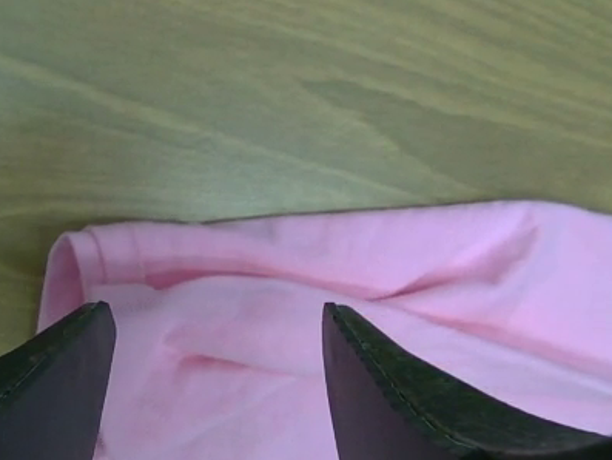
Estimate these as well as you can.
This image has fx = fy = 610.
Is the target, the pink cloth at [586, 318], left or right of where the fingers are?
right
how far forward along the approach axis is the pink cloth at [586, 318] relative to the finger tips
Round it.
~0.08 meters
